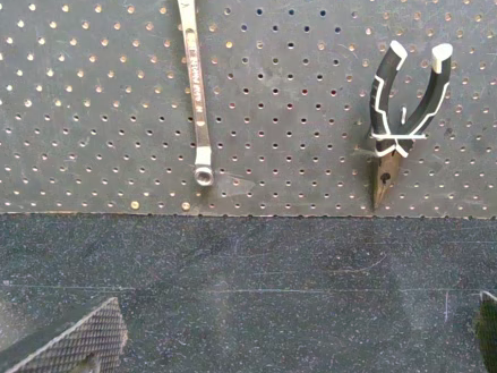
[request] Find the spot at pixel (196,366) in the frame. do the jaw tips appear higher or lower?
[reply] higher
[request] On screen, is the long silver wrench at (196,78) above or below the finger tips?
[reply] above
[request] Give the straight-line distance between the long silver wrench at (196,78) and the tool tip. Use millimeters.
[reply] 256 mm
